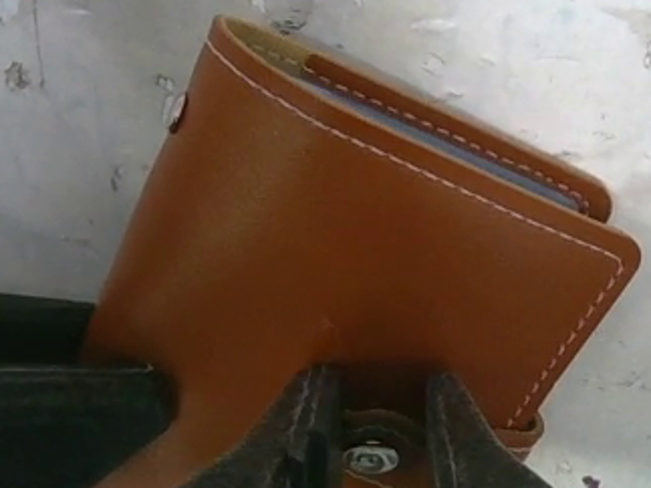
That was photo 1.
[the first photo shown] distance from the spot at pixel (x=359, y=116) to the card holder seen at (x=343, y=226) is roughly 0.7 inches
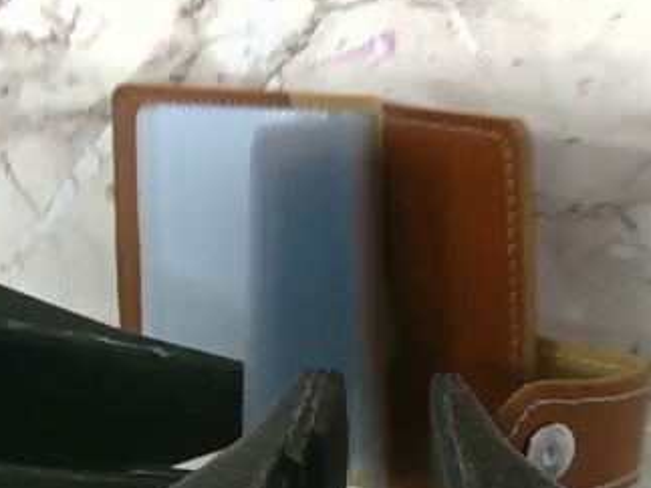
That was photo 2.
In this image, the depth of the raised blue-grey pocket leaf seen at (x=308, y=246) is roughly 7.1 inches.
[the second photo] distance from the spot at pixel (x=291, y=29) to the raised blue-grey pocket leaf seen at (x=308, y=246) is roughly 3.0 inches
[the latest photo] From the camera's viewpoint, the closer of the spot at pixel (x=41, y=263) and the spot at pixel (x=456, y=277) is the spot at pixel (x=456, y=277).
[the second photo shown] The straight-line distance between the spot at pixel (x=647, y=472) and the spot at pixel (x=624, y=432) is 1.4 inches.
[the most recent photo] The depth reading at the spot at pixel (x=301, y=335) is 7.1 inches.
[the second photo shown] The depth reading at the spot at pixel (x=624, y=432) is 6.5 inches.
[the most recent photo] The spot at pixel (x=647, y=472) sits 7.6 inches from the camera.
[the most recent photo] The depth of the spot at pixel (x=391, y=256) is 7.1 inches.
